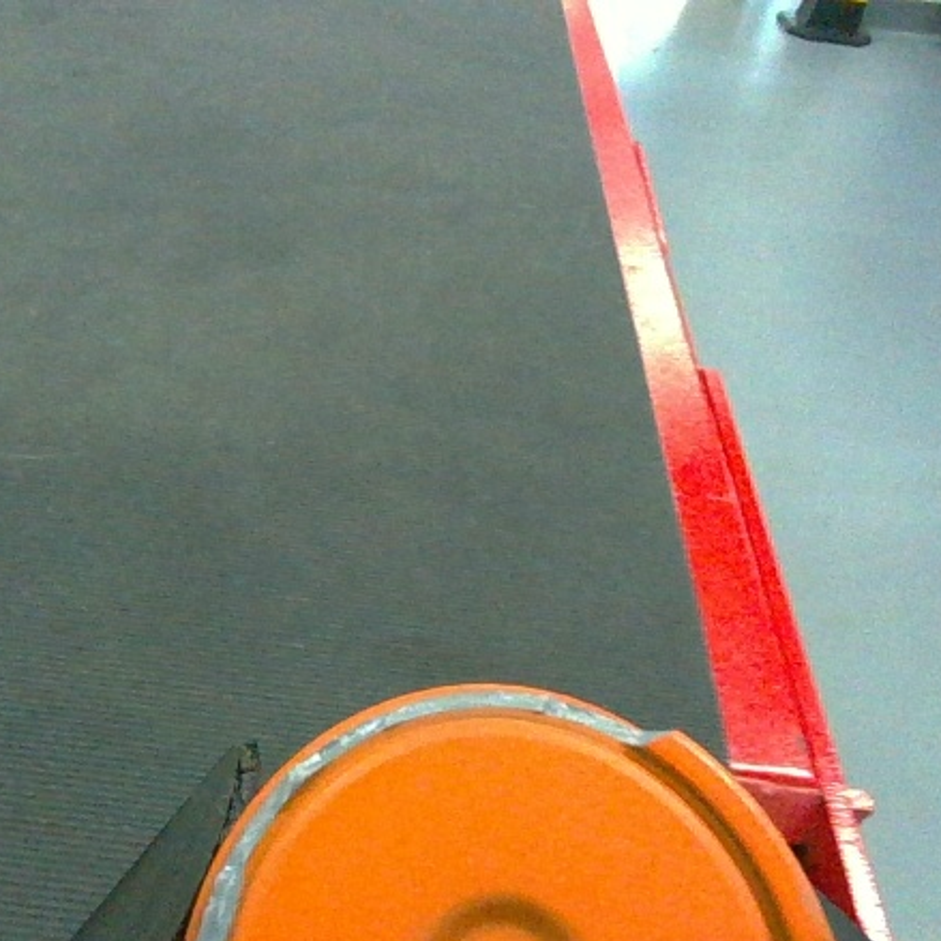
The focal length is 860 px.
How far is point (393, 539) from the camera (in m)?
0.324
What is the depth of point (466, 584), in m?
0.312
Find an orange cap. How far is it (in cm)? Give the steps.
Location: (517, 882)
Opposite edges: (215, 856), (794, 856)
Size in the image = 794 − 215 = 579 px
Real size ≈ 4.5 cm
Depth = focal length × real size ÷ size in the image = 860 × 4.5 ÷ 579 = 6.7 cm
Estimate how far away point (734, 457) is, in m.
0.361
